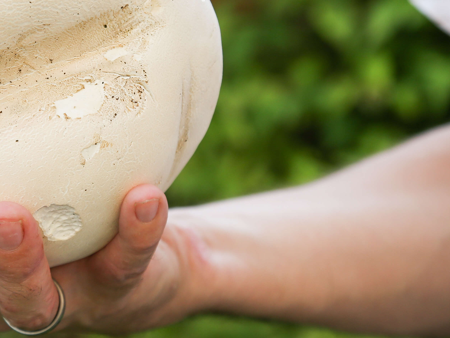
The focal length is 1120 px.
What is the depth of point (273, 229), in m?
0.556
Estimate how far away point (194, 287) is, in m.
0.519
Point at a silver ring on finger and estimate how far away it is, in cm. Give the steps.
Location: (52, 323)
Edges: (18, 333), (66, 300)
Size in the image = sqrt((66 - 18)^2 + (333 - 300)^2) = 58 px
Actual size ≈ 2.5 cm
Distance from the camera = focal length * actual size / size in the image = 1120 * 2.5 / 58 = 48.3 cm
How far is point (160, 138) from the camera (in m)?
0.465
